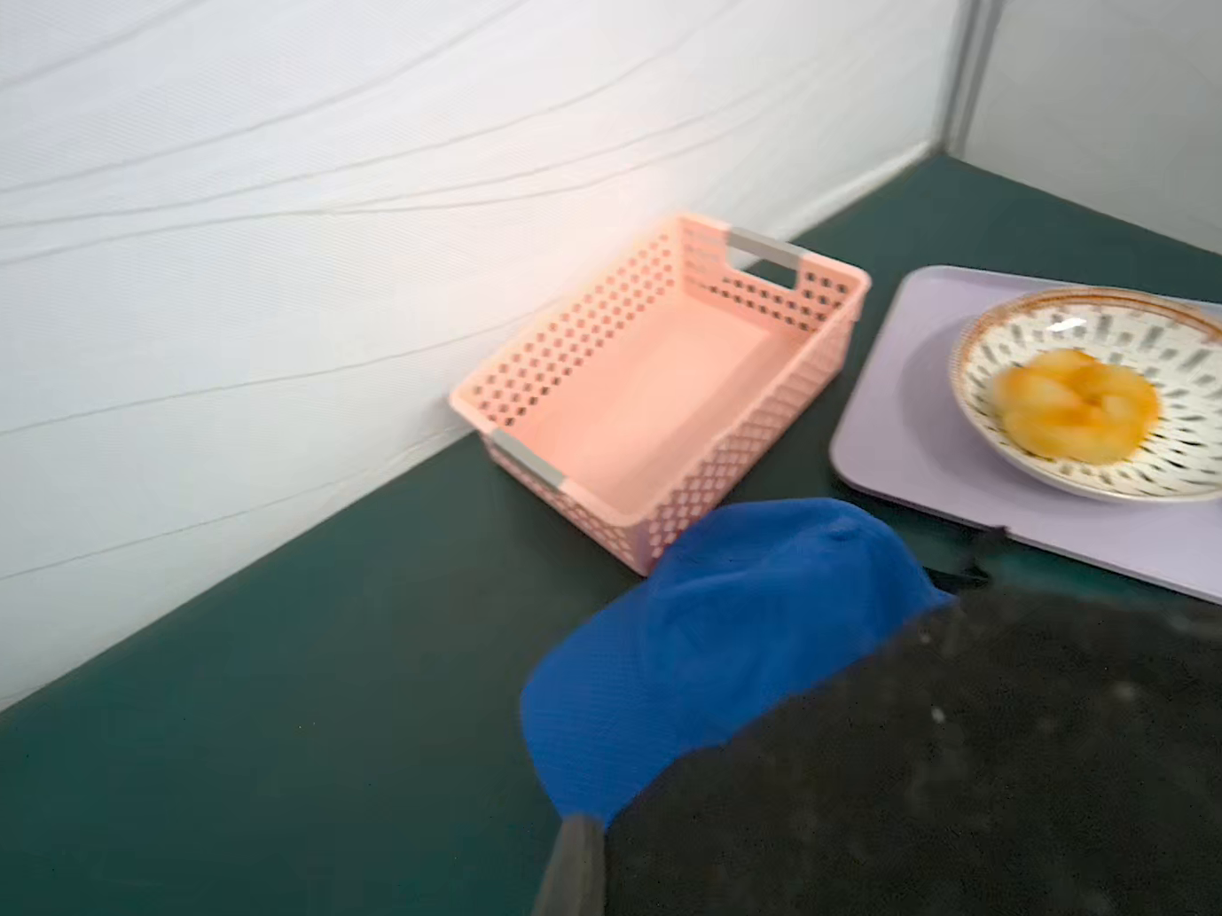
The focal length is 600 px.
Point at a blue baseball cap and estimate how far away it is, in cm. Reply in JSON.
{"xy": [781, 589], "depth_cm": 32.0}
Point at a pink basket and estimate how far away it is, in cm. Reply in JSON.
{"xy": [633, 401], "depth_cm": 54.0}
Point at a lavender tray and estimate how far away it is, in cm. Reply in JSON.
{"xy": [1165, 537], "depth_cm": 38.9}
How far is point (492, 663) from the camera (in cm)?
43.3
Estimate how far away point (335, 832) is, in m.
0.386
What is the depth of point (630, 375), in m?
0.560
